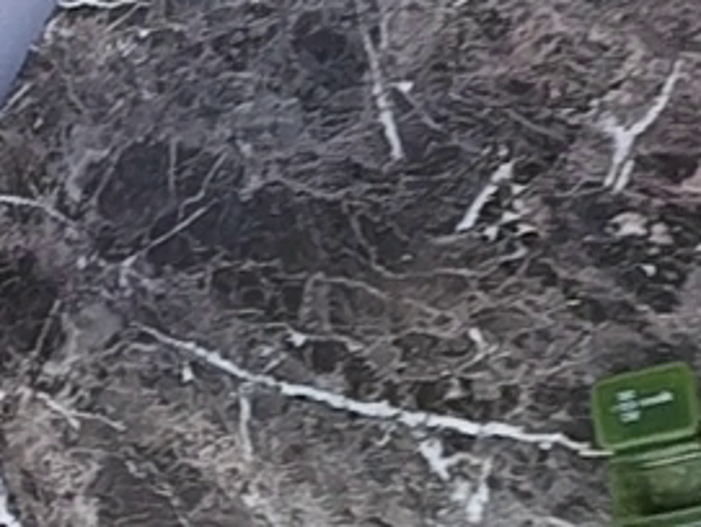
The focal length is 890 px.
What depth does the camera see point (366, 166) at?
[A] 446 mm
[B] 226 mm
[A]
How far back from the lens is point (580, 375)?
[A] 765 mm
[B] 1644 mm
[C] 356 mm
[C]
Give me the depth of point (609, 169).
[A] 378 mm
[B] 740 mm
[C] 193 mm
[A]
